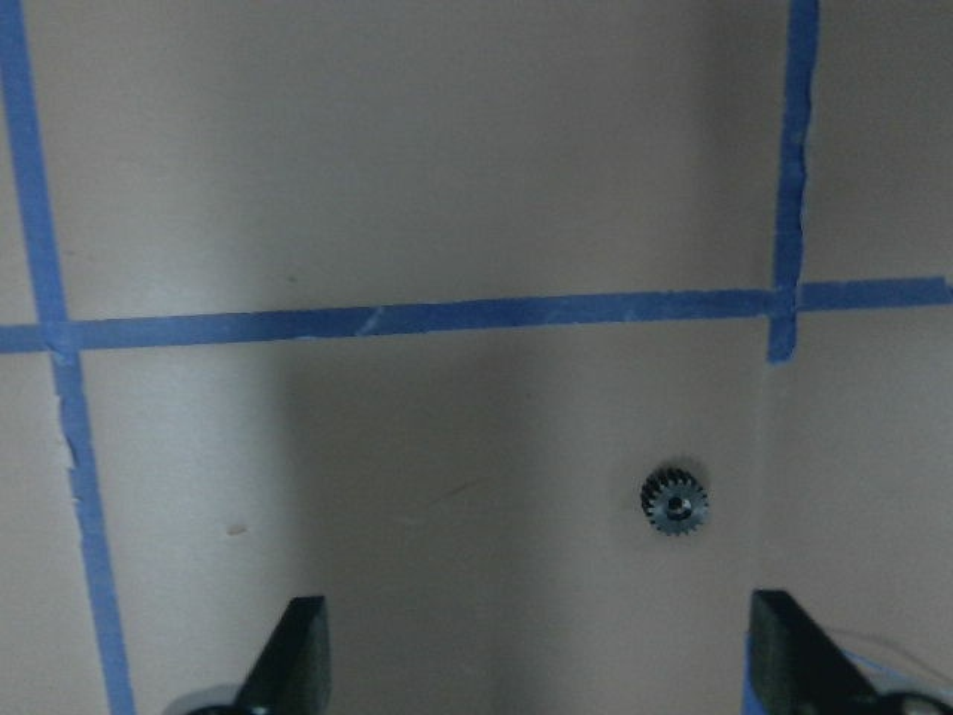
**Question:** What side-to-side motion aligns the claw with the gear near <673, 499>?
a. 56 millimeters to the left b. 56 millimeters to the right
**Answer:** b

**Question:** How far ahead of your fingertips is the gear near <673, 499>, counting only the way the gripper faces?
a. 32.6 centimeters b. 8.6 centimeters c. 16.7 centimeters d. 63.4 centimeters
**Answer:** b

